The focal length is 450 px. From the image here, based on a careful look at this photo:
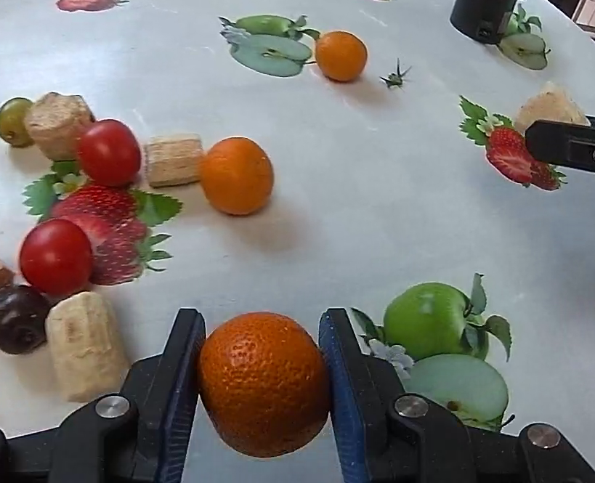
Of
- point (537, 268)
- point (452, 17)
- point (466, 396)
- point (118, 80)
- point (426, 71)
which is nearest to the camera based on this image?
point (466, 396)

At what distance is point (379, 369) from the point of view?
0.320 feet

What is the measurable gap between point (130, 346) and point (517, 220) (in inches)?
8.51

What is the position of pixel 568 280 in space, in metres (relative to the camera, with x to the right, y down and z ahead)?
(0.155, 0.025, 0.222)

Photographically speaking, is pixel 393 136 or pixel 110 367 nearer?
pixel 110 367

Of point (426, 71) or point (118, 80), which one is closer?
point (118, 80)

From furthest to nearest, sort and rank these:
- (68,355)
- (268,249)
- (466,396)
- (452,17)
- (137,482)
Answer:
(452,17), (268,249), (466,396), (68,355), (137,482)

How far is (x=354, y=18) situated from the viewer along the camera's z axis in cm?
35.4

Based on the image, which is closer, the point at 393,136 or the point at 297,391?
the point at 297,391

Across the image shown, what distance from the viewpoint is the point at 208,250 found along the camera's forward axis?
19.7cm

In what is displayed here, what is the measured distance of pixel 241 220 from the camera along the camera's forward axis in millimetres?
210

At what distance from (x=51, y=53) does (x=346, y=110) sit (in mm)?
212

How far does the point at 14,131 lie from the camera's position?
0.655 ft

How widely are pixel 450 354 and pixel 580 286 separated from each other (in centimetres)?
10.4

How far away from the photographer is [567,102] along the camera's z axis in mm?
185

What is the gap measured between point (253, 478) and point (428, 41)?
14.03 inches

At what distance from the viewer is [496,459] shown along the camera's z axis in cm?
7.2

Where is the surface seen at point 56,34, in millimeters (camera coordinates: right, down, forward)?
(-184, -157, 281)

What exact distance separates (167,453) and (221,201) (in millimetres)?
137

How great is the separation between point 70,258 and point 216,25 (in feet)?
0.760

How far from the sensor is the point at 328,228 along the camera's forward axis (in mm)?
216

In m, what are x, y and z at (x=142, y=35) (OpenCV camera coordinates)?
(-0.113, -0.151, 0.290)

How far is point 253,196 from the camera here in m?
0.199
